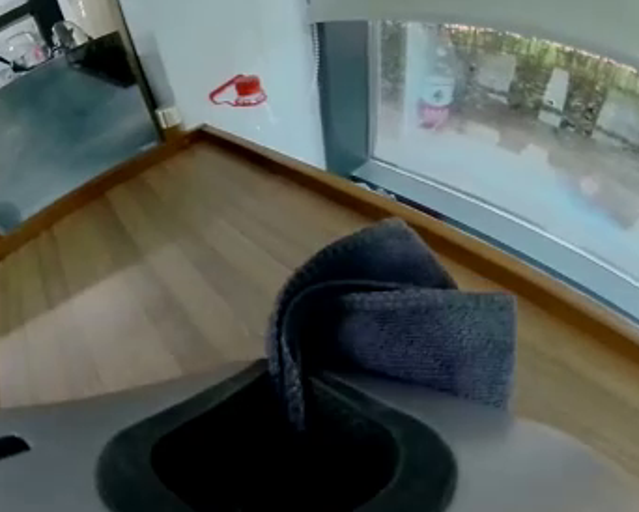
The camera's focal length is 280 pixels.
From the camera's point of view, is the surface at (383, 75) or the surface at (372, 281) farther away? surface at (383, 75)
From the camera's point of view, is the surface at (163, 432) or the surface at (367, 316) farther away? surface at (367, 316)
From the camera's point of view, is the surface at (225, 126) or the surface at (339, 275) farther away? surface at (225, 126)
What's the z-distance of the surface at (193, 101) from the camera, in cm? 30.0
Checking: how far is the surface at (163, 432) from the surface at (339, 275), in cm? 7.6
